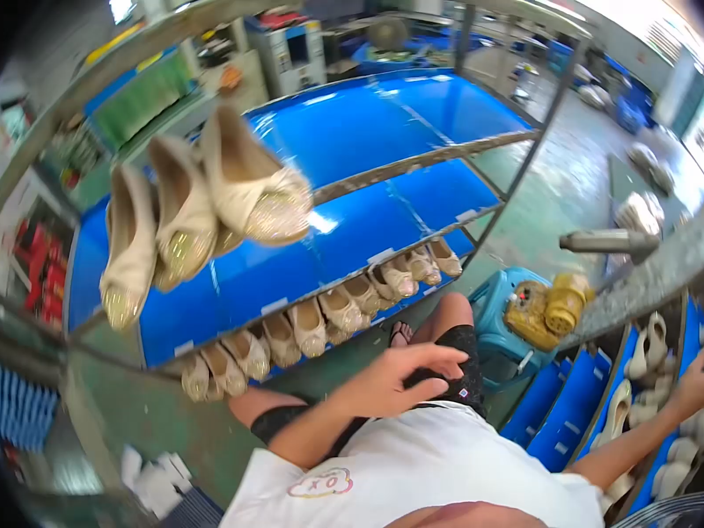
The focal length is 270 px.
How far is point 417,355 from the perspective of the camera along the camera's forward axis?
11.84 inches

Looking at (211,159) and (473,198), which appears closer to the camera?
(211,159)

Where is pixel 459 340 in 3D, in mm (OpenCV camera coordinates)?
(297, 210, 682)

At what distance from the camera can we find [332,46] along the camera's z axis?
167.8 cm

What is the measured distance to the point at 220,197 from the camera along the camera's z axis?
247 millimetres

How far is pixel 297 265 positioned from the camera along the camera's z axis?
666mm

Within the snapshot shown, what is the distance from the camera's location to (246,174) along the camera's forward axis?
318 millimetres

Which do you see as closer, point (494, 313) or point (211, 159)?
point (211, 159)

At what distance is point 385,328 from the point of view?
1199mm

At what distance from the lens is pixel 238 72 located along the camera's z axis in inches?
55.51

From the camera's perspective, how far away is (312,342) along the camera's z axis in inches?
25.25

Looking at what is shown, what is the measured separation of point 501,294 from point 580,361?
1.522 ft

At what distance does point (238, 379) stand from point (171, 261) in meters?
0.479

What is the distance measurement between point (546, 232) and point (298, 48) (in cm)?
251.3

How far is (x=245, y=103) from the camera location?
1.611 meters

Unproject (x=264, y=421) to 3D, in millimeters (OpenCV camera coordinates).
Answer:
(-230, 401, 579)

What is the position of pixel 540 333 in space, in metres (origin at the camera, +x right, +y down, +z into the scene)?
(0.551, 0.204, 0.630)

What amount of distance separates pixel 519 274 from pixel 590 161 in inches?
84.77

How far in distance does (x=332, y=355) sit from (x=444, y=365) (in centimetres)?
106.1

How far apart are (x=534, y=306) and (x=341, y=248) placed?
23.41 inches
